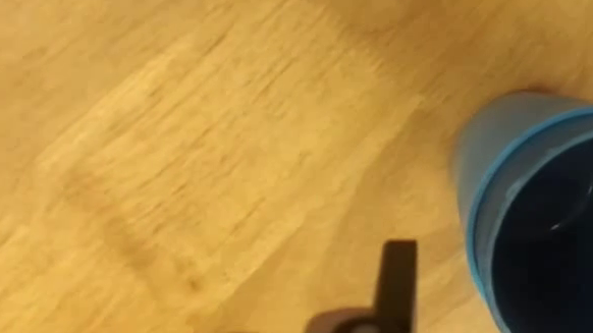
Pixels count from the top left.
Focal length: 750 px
Query: How far off is point (394, 108) from whoever took this picture (metres)? Round it. Number only.
Result: 0.29
Query: Next, the distance between point (71, 236) and point (424, 283). Report lengths in metres. Round it. Number only.
Result: 0.14
Query: please estimate depth for point (78, 171)
Report lengths in metres. Round it. Number only.
Result: 0.30
